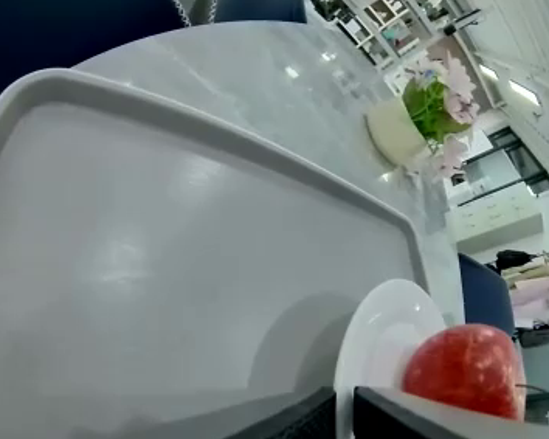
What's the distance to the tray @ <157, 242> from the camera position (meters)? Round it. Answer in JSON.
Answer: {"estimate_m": 0.12}
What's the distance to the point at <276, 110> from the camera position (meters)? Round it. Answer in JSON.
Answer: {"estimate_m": 0.26}
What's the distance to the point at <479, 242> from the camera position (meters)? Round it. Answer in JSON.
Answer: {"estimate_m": 2.94}
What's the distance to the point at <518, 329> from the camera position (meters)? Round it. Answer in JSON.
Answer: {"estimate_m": 1.51}
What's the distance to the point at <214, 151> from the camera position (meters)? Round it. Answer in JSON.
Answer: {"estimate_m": 0.16}
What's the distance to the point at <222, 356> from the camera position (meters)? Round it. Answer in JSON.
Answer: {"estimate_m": 0.11}
